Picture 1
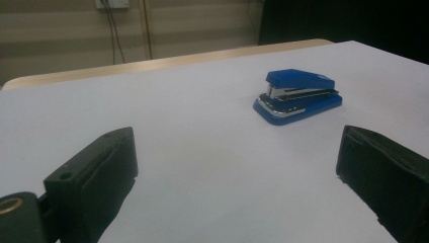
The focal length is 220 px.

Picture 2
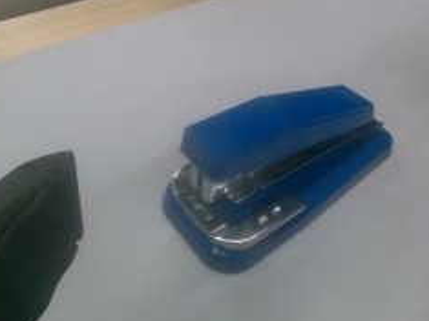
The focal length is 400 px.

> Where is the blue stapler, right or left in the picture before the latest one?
right
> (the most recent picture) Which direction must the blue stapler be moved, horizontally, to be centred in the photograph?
left
